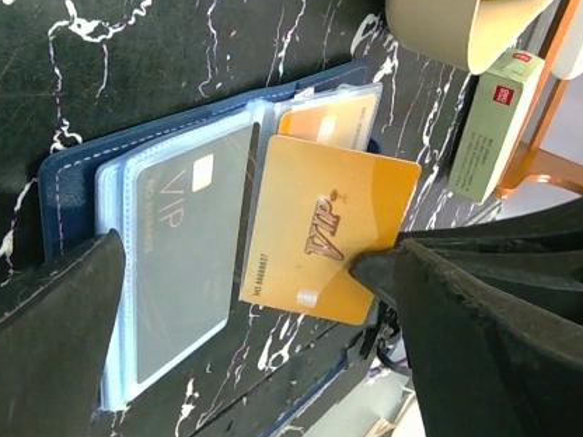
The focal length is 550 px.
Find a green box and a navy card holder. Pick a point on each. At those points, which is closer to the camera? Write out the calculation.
Green box: pixel (496, 122), depth ≈ 41.2 cm
Navy card holder: pixel (76, 185), depth ≈ 13.8 cm
Depths: 13.8 < 41.2
Answer: navy card holder
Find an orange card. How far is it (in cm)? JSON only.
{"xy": [328, 212], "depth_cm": 20.5}
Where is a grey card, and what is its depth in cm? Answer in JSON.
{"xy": [181, 241], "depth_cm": 17.4}
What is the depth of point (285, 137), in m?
0.193
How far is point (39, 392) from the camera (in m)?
0.096
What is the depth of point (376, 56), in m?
0.258
